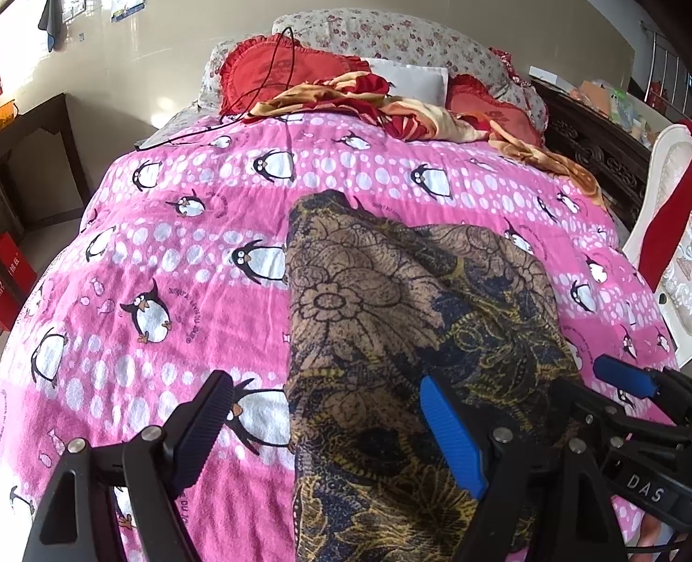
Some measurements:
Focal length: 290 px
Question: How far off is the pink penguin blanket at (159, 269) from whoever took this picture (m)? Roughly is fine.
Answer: ~0.21 meters

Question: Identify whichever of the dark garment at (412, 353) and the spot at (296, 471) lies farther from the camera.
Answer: the dark garment at (412, 353)

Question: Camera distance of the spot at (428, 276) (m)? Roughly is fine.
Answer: ~0.18 meters

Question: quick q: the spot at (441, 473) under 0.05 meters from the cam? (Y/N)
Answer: N

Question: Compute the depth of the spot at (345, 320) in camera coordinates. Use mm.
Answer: ~149 millimeters

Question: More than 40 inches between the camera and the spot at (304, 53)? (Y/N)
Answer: N

